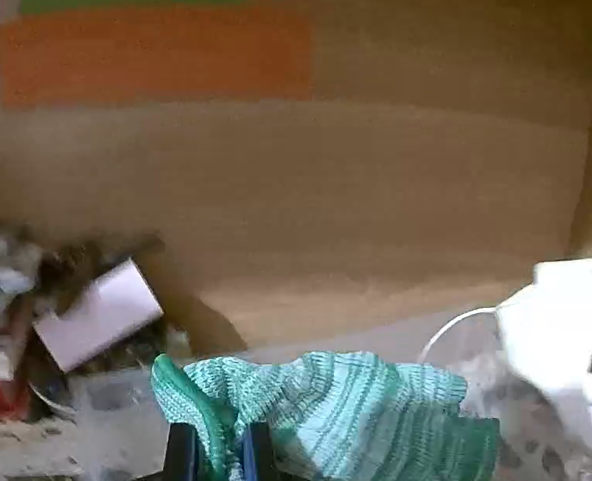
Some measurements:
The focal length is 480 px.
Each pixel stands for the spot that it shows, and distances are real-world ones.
What's the straight distance from point [311, 429] over to point [275, 137]?
=> 0.240 m
What's the straight distance from point [71, 234] over to point [176, 304]?
=> 0.097 m
What's the straight distance from point [494, 259] over to point [366, 23]?
=> 0.253 m
Tell me whether point [112, 283] is closer to the camera than point [176, 304].
=> yes
Quick one: depth of point [71, 234]?
=> 0.305 m
Point [311, 429] — depth?
=> 0.130 m
In this picture, how far from the camera is point [494, 259]?
=> 0.444 m
